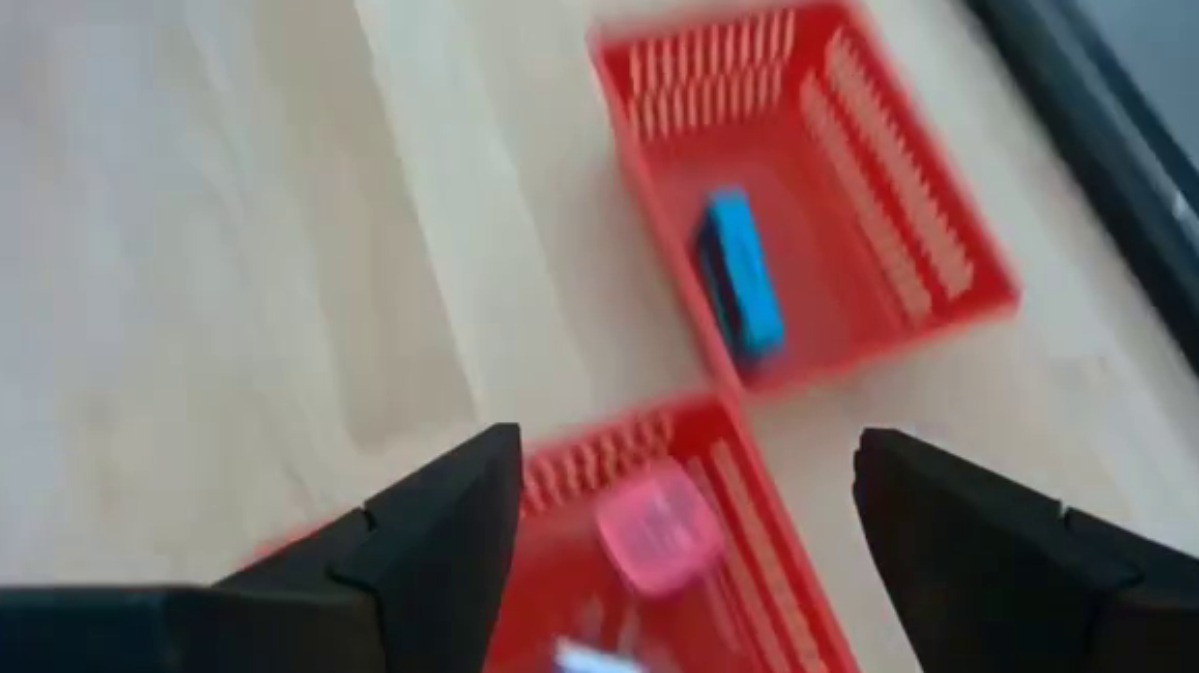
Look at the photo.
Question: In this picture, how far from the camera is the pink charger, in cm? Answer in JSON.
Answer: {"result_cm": 20.5}

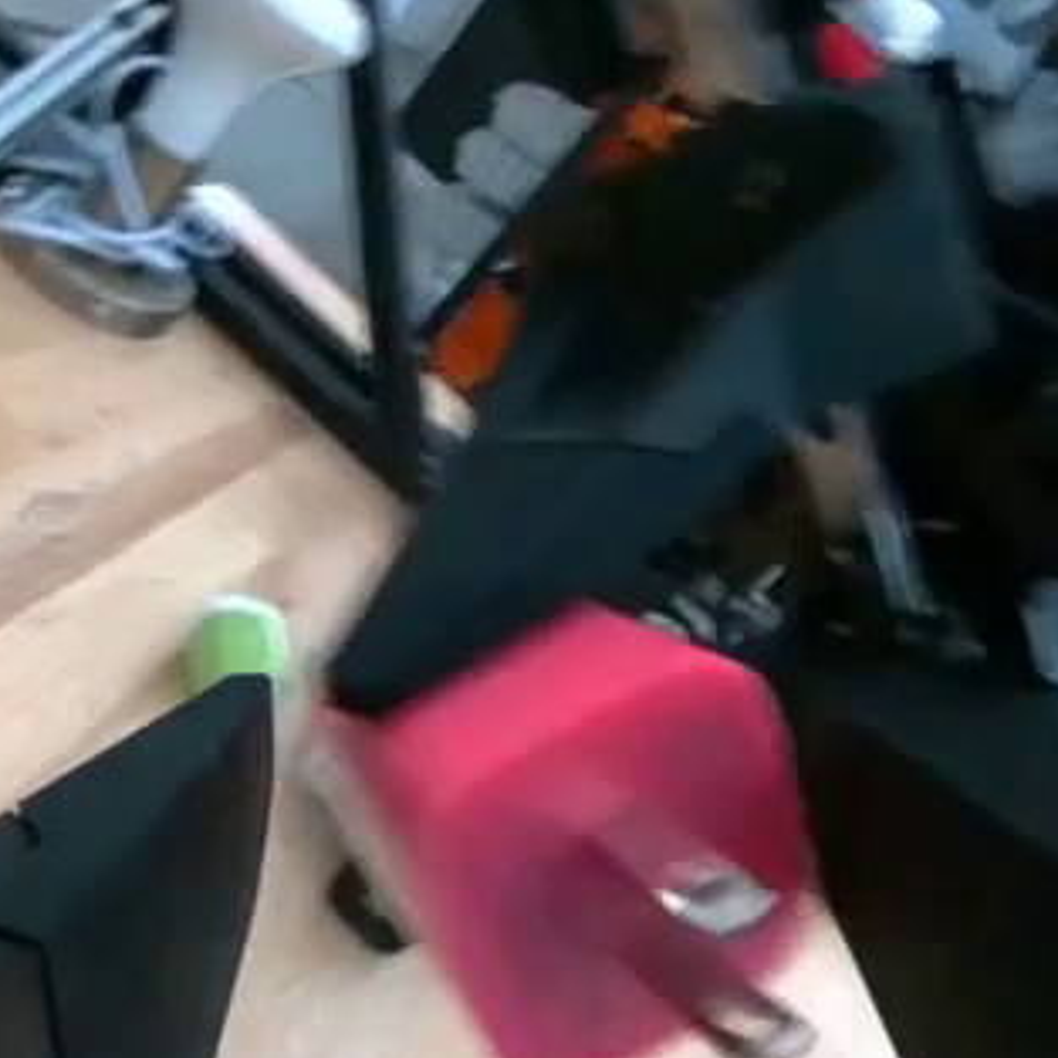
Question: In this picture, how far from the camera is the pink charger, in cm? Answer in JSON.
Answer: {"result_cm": 9.3}

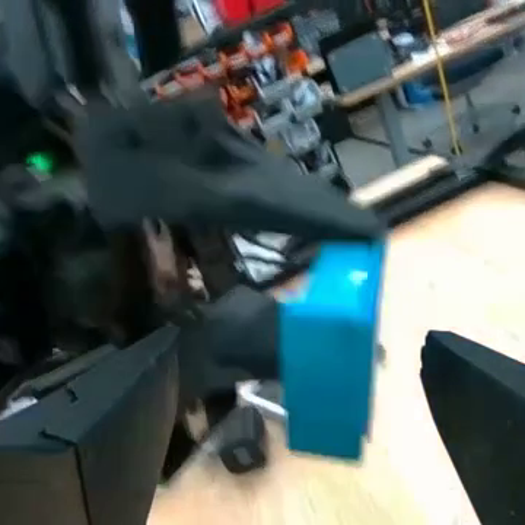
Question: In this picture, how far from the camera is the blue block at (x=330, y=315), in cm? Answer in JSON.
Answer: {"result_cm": 9.0}

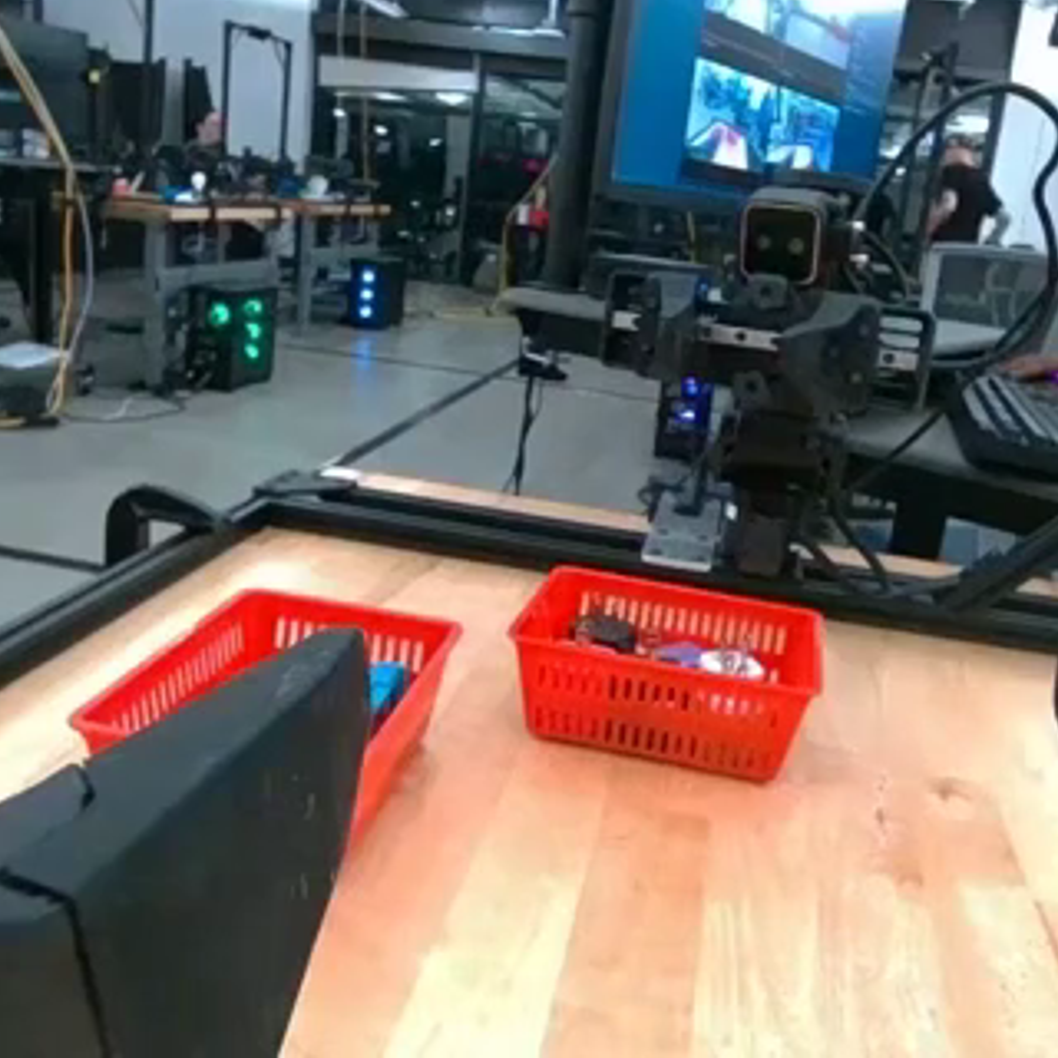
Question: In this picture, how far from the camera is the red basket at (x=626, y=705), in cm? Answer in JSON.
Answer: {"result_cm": 52.3}

